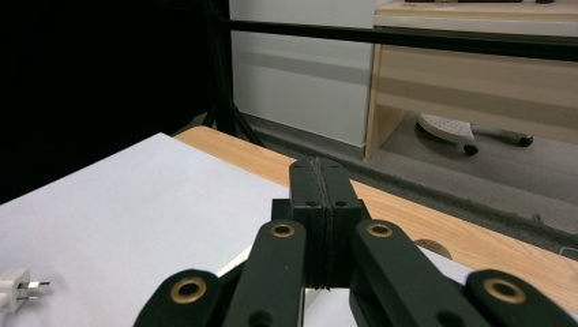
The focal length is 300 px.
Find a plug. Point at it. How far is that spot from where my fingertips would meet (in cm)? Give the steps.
Where the fingertips would meet: pixel (311, 186), depth ≈ 11.2 cm
Plug: pixel (17, 285), depth ≈ 29.6 cm
Ahead = object depth - fingertip depth = 29.6 - 11.2 = 18.4 cm
Right of the fingertips ≈ -28.1 cm
Down from the fingertips ≈ 11.4 cm
Straight-line distance = √(ahead² + right² + down²) = √(18.4² + (-28.1)² + 11.4²) = 35.5 cm
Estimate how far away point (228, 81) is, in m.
1.498
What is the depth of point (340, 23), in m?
1.286
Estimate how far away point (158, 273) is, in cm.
33.6
